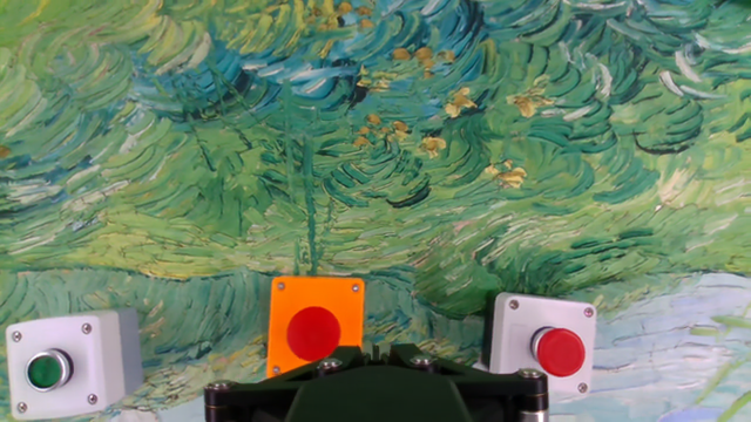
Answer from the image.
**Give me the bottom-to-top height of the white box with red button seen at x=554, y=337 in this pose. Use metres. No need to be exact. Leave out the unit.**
0.10

